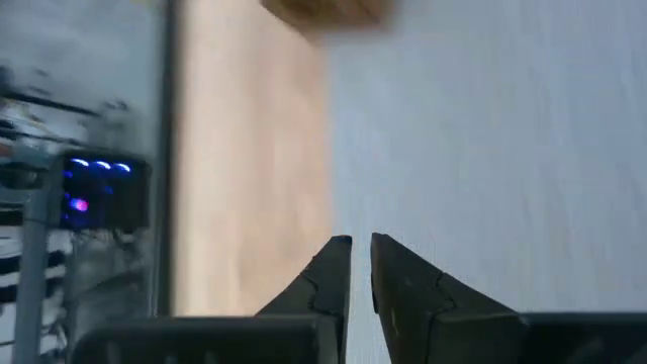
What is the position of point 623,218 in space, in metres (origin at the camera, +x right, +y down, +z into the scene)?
(0.131, 0.015, 0.143)

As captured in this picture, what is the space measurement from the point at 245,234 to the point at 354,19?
0.194 m

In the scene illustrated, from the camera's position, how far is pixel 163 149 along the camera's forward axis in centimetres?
37.8

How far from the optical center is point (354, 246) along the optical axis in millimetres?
223

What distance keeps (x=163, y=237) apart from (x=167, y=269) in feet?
0.118

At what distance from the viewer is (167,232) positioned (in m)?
0.365

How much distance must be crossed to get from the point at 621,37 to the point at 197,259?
13.80 inches

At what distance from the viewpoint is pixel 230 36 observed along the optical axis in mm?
338

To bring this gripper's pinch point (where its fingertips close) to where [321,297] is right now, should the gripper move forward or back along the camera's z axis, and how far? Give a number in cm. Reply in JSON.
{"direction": "back", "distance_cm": 4.6}

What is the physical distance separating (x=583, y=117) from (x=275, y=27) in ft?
0.815

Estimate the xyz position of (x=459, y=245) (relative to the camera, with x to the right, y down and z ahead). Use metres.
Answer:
(0.074, 0.034, 0.182)

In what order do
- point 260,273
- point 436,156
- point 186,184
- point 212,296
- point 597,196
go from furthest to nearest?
point 186,184, point 212,296, point 260,273, point 436,156, point 597,196

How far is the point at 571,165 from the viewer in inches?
6.13

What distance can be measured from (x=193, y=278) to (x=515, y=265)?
288 millimetres

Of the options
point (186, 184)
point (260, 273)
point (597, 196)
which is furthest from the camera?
point (186, 184)

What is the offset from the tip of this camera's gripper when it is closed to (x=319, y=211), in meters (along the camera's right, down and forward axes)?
(-0.015, 0.001, 0.134)

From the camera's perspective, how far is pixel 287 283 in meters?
0.254

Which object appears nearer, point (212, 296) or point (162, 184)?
point (212, 296)

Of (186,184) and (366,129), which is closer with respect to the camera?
(366,129)

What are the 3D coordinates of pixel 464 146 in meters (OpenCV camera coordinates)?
(0.079, -0.022, 0.187)

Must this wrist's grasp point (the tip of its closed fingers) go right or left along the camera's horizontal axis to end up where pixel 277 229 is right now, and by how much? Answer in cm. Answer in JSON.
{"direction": "left", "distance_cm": 5.0}

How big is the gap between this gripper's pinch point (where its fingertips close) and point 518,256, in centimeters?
10.5

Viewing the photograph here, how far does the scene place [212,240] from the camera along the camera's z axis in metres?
0.318

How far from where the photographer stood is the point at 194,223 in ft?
1.113

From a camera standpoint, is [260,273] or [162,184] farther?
[162,184]

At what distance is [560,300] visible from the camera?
0.153 metres

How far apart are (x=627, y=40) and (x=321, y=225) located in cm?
19.4
